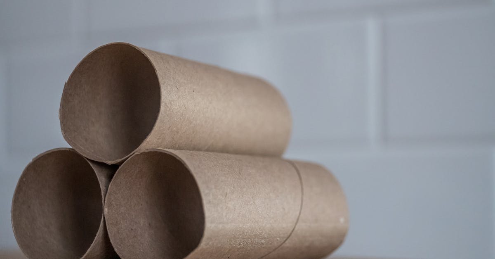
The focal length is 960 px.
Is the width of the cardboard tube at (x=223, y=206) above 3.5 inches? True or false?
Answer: false
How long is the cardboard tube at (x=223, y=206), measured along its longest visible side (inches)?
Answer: 3.7 inches
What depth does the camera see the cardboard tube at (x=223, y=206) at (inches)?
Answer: 13.6 inches
